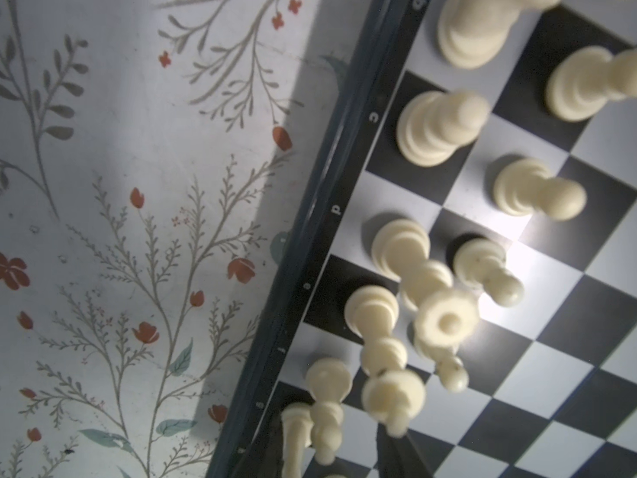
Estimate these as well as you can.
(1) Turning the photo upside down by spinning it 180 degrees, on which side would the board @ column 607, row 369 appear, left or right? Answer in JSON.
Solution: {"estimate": "left"}
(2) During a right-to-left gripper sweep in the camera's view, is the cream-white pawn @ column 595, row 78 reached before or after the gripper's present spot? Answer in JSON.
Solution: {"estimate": "before"}
